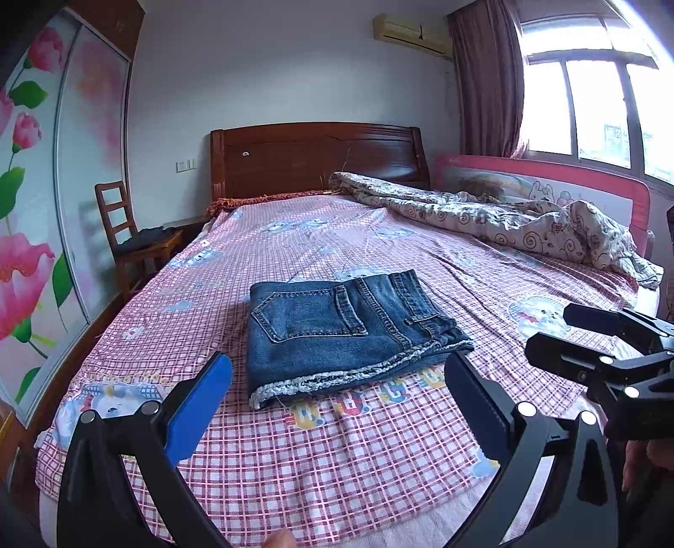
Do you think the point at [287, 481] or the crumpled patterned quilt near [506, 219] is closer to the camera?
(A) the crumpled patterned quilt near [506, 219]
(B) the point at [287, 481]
B
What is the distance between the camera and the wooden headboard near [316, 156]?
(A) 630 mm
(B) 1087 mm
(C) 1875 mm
C
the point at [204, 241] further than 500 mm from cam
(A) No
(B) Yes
B
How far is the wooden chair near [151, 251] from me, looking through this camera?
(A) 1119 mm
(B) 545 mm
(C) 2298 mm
A
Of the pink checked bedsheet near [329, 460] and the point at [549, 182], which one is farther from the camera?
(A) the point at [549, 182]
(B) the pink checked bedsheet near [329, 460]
A
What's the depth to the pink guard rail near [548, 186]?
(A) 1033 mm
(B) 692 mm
A
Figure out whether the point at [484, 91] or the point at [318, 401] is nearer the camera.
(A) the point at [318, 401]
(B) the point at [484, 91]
A
